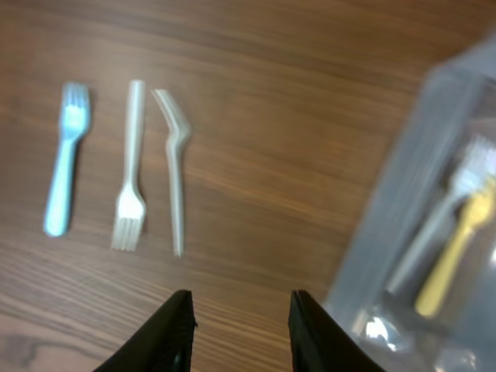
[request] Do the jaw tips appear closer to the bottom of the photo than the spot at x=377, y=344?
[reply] No.
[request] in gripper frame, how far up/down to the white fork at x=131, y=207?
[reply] 9.8 cm down.
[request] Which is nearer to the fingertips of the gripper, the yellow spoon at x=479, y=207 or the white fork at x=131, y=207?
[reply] The white fork.
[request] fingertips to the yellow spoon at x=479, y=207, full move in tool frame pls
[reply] 23.0 cm right, 8.9 cm down and 21.5 cm forward.
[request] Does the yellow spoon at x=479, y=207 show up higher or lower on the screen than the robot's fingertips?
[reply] Higher.
